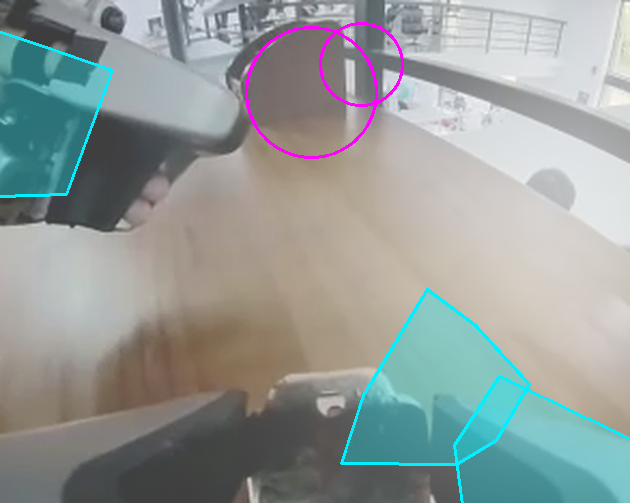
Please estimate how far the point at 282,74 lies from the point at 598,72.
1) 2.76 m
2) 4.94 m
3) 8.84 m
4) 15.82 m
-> 3
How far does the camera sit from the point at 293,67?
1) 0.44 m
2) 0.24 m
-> 1
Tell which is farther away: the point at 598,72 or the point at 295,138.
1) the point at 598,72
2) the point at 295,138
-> 1
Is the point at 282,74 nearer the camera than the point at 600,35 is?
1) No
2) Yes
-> 2
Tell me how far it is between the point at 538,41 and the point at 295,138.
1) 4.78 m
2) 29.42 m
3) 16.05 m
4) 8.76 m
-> 4
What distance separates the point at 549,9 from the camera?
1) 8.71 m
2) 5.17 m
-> 2
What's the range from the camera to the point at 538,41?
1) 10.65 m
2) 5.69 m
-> 2
